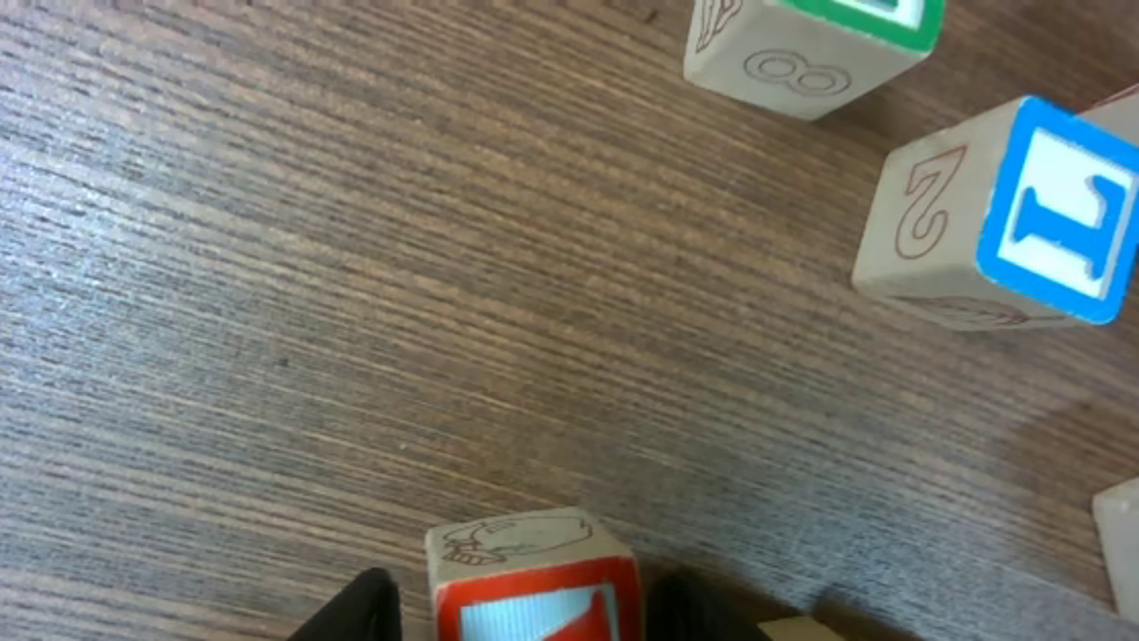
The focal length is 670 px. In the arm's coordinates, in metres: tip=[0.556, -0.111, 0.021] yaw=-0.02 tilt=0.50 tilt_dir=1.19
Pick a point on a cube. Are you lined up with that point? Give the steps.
Cube: pixel (539, 637)
Spot straight below the gripper: (530, 603)
Offset right in the picture ~ 0.000 m
Offset up in the picture ~ -0.003 m
Picture right, in the arm's axes = (cos(yaw), sin(yaw)) = (cos(-0.02), sin(-0.02)) = (1.000, -0.020)
Picture up, in the arm's axes = (-sin(yaw), cos(yaw)) = (0.020, 1.000)
Move = offset right * picture right + offset up * picture up = 0.000 * (1.000, -0.020) + (-0.003) * (0.020, 1.000) = (0.000, -0.003) m
New position = tip + move = (0.556, -0.111) + (0.000, -0.003) = (0.556, -0.114) m
Length of the move = sqrt(0.000**2 + (-0.003)**2) = 0.003 m
Lined up (within 0.02 m)? 0.003 < 0.02, so yes
